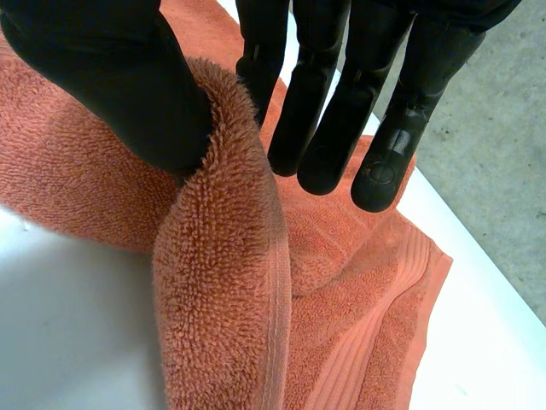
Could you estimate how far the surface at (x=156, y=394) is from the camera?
5.6 inches
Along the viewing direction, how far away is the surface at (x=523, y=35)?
20.0 inches
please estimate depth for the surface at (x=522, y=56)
20.2 inches
